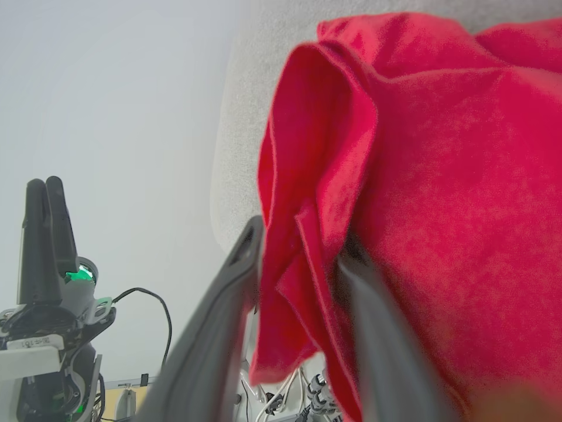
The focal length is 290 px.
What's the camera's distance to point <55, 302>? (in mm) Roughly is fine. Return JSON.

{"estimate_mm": 205}

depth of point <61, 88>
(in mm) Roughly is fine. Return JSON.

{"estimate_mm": 483}

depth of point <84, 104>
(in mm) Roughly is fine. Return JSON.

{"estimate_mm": 498}

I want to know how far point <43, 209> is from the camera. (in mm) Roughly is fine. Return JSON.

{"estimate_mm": 203}

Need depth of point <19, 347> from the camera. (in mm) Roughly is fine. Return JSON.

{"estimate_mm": 186}

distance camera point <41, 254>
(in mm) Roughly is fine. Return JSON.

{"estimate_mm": 201}

